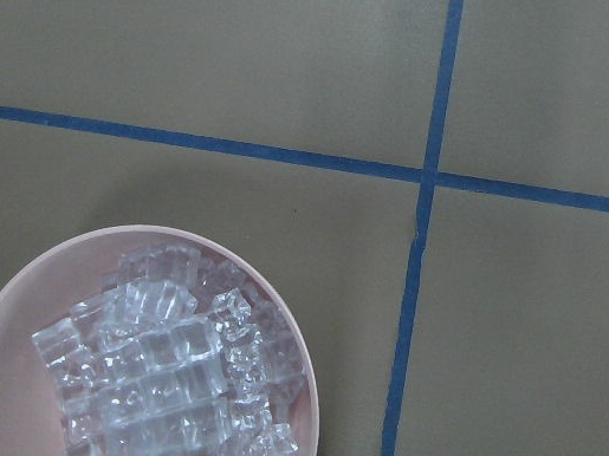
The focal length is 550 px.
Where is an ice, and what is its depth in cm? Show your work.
Position in the image: (274, 438)
Edges: (254, 439), (293, 439)
Size in the image = 293 − 254 = 39 px
Physical size ≈ 2.4 cm
Depth = focal length × physical size / size in the image = 550 × 2.4 / 39 = 33.8 cm
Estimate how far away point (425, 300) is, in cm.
37.8
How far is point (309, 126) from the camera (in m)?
0.40
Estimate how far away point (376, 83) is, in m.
0.40
